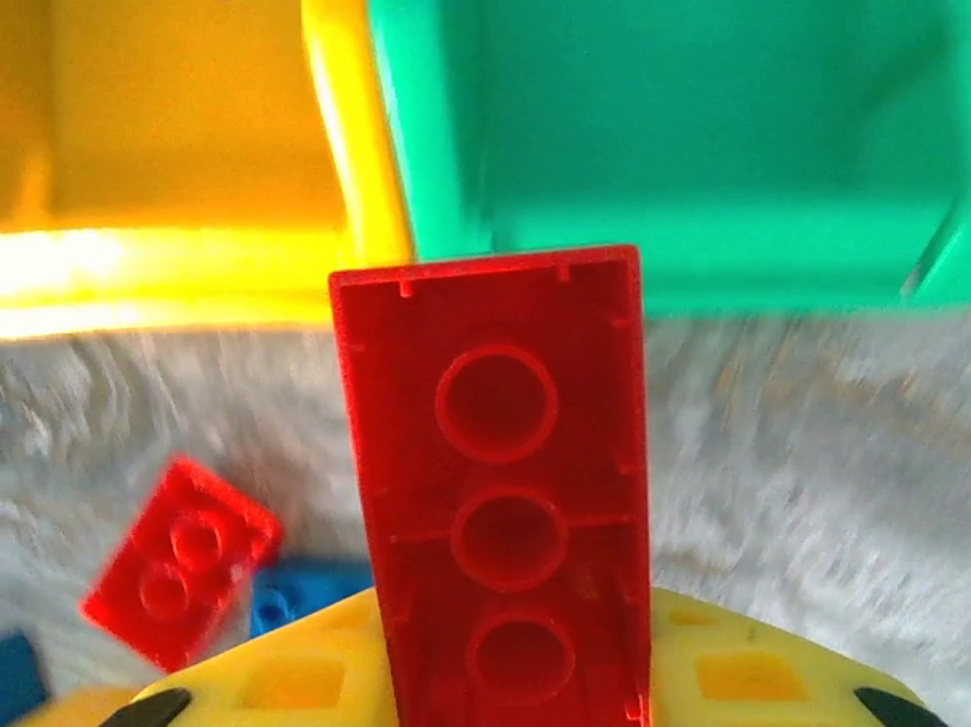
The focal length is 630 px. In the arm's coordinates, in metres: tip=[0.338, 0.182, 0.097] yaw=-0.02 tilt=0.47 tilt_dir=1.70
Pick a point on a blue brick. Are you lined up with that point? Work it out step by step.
Blue brick: pixel (294, 588)
Spot straight below the gripper: (522, 621)
Offset right in the picture ≈ -0.062 m
Offset up in the picture ≈ -0.013 m, ignoring height (the point only appears above the landing spot because of the viewpoint)
Picture right, in the arm's axes = (cos(yaw), sin(yaw)) = (cos(-0.02), sin(-0.02)) = (1.000, -0.020)
Picture up, in the arm's axes = (-sin(yaw), cos(yaw)) = (0.020, 1.000)
Move = offset right × picture right + offset up × picture up = -0.062 × (1.000, -0.020) + (-0.013) × (0.020, 1.000) = (-0.062, -0.012) m
Goal = tip + move = (0.338, 0.182) + (-0.062, -0.012) = (0.276, 0.170) m
Distance to move = √((-0.062)² + (-0.012)²) = 0.063 m
Lined up (within 0.02 m)? 0.063 ≥ 0.02, so no
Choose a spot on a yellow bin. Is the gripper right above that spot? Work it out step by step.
Yellow bin: pixel (177, 192)
Spot straight below the gripper: (522, 621)
Offset right in the picture ≈ -0.099 m
Offset up in the picture ≈ 0.093 m
Picture right, in the arm's axes = (cos(yaw), sin(yaw)) = (cos(-0.02), sin(-0.02)) = (1.000, -0.020)
Picture up, in the arm's axes = (-sin(yaw), cos(yaw)) = (0.020, 1.000)
Move = offset right × picture right + offset up × picture up = -0.099 × (1.000, -0.020) + 0.093 × (0.020, 1.000) = (-0.097, 0.095) m
Goal = tip + move = (0.338, 0.182) + (-0.097, 0.095) = (0.241, 0.277) m
Distance to move = √((-0.097)² + 0.095²) = 0.136 m
Lined up (within 0.02 m)? 0.136 ≥ 0.02, so no
